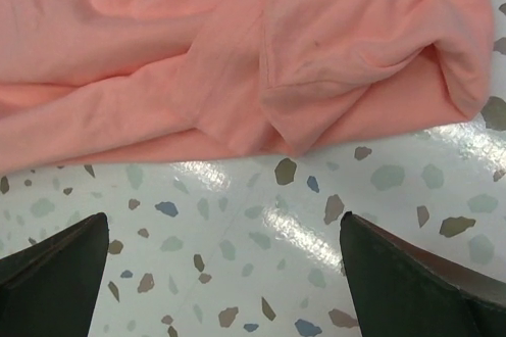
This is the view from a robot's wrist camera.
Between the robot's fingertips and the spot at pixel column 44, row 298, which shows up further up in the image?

the robot's fingertips

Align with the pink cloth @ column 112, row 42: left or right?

left

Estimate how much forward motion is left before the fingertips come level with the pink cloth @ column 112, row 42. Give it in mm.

151

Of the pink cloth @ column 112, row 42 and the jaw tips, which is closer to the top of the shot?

the pink cloth @ column 112, row 42

